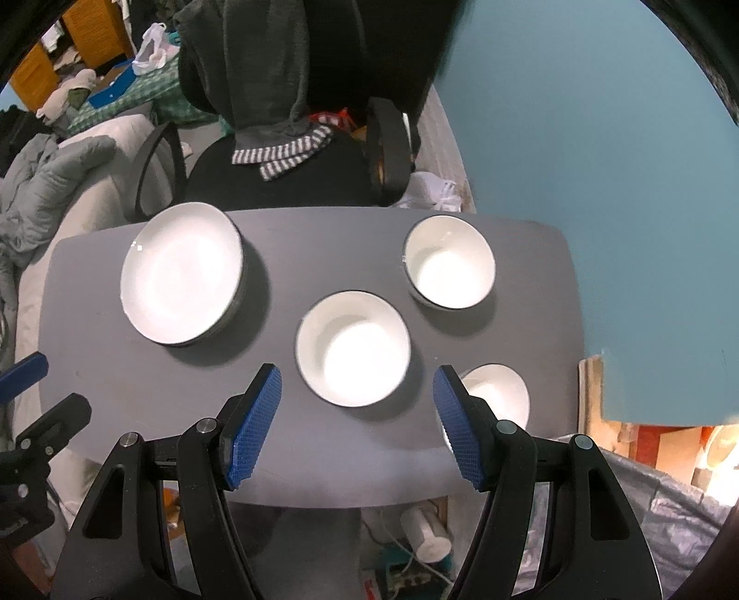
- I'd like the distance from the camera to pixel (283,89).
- about 20.6 inches
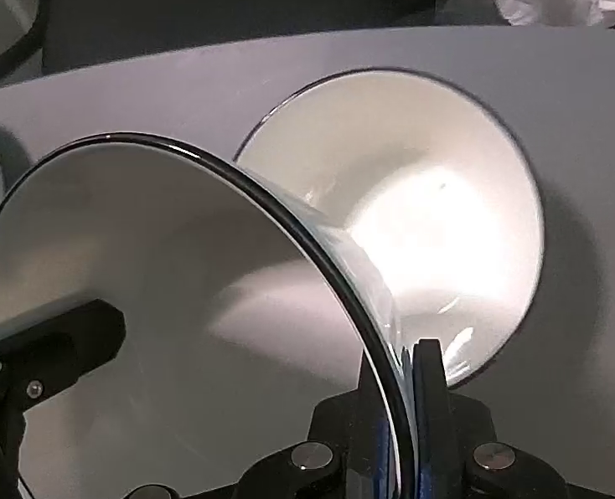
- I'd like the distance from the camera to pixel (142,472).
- about 5.7 inches
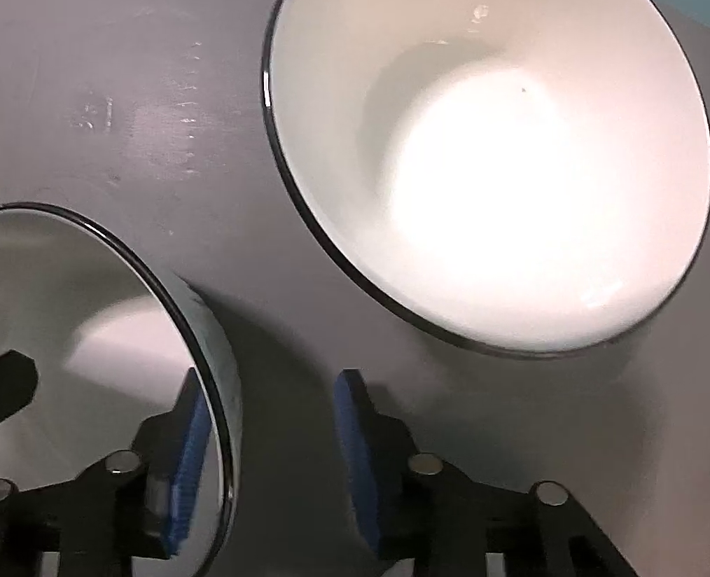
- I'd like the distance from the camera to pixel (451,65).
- about 4.7 inches
